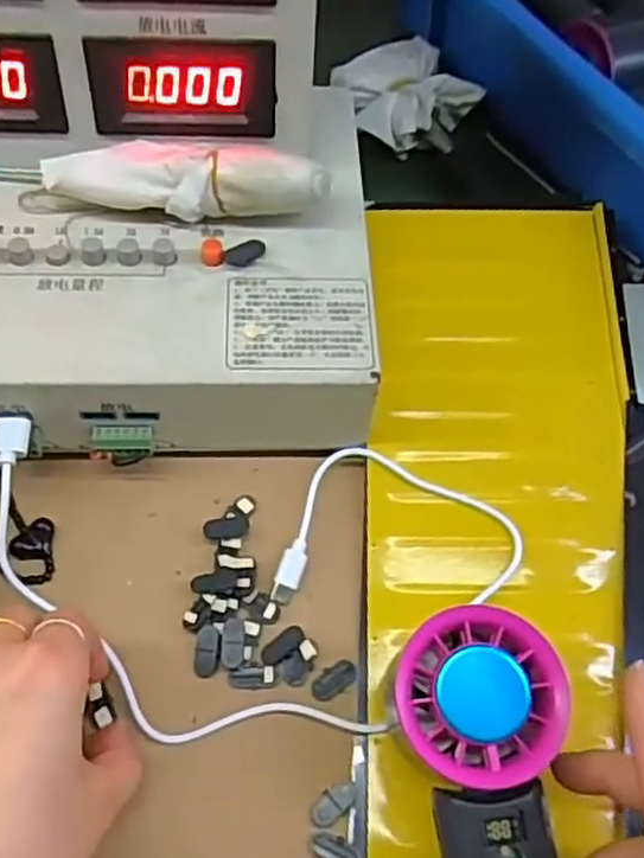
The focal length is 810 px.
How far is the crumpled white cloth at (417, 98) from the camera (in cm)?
48.6
